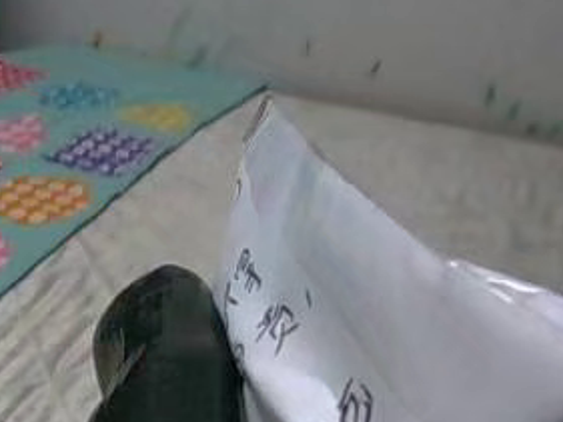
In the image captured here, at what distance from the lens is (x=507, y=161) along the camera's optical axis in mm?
1263

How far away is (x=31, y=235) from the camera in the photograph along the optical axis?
36.16 inches

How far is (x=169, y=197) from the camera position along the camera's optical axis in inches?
40.86

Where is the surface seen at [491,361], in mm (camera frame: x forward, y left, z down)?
(65, -16, 12)

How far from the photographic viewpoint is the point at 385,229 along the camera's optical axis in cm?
6.9

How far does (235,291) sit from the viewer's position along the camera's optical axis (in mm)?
83

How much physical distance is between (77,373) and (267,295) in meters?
0.662

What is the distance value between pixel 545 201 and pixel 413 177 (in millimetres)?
174

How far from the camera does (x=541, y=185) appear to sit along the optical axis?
1194 millimetres

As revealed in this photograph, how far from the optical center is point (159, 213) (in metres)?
0.995

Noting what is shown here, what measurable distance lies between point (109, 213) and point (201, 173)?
17.5 centimetres

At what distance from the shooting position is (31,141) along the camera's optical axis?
1153mm

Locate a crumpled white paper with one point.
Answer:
(379,343)

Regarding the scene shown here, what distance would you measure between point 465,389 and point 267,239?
0.080 feet

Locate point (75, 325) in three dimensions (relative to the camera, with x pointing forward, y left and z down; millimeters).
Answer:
(766, 200, 111)
